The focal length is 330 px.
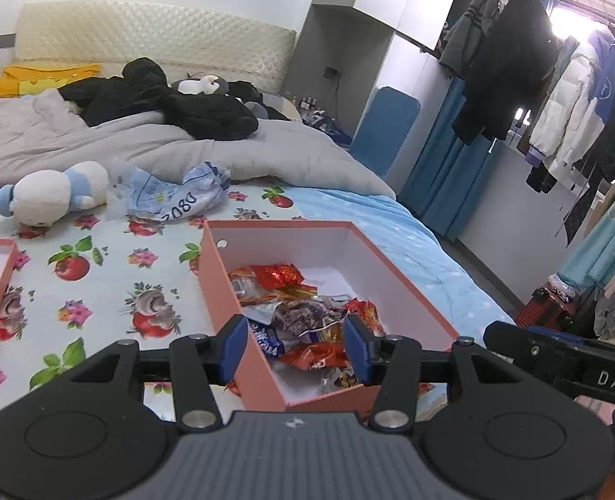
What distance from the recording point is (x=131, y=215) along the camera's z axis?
0.62m

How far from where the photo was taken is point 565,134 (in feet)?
2.75

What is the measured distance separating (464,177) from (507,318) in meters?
1.68

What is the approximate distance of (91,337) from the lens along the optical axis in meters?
0.38

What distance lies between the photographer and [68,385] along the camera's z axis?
0.06 m

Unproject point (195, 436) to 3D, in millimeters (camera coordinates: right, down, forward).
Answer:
(-21, 36, 53)

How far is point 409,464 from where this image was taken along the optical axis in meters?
0.05

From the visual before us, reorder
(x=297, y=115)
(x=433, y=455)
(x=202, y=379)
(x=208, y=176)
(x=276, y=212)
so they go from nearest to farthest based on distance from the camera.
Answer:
(x=433, y=455) < (x=202, y=379) < (x=208, y=176) < (x=276, y=212) < (x=297, y=115)

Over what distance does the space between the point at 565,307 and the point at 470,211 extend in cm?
115.6

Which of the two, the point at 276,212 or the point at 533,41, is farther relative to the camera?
the point at 533,41

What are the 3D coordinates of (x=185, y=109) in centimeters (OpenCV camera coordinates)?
(-37.9, -44.1, 90.2)

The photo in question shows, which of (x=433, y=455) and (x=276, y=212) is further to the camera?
(x=276, y=212)

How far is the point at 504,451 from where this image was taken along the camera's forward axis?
0.04 meters

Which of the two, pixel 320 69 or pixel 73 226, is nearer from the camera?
pixel 73 226

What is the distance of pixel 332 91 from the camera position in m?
2.15

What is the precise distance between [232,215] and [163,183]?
0.19 meters

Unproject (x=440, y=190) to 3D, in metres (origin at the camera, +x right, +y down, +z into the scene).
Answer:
(1.024, -0.454, 2.328)

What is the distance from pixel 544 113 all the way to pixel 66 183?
149.7 centimetres

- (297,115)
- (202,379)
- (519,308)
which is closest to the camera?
(202,379)

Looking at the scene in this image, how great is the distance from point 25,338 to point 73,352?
0.09 meters

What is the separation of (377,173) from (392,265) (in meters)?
1.48

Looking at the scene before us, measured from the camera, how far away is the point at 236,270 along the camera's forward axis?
58.5 centimetres

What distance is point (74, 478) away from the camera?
34mm
